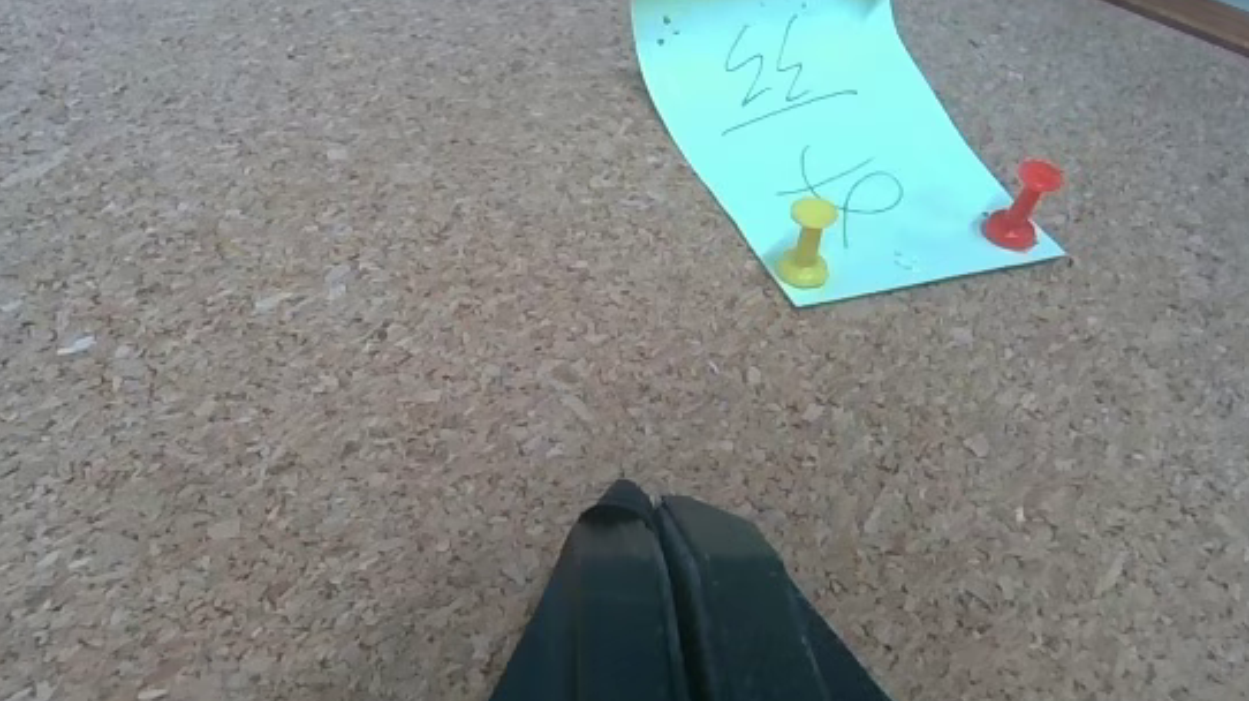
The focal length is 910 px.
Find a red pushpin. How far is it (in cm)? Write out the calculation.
Location: (1008, 227)
Edges: (1003, 245), (1044, 162)
Apparent span = √((1044 - 1003)² + (245 - 162)²) = 93 px
Real span ≈ 1.5 cm
Depth = focal length · real span / apparent span = 910 · 1.5 / 93 = 14.7 cm
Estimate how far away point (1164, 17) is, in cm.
20.7
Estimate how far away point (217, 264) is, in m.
0.129
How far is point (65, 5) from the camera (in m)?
0.170
